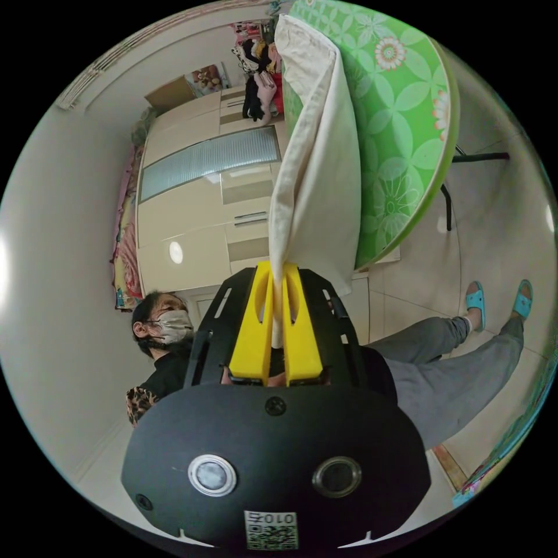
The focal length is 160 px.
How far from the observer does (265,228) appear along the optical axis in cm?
151.3

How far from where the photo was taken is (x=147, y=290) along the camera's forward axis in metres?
1.602

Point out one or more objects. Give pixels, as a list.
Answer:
- pants (317, 174)
- table (407, 133)
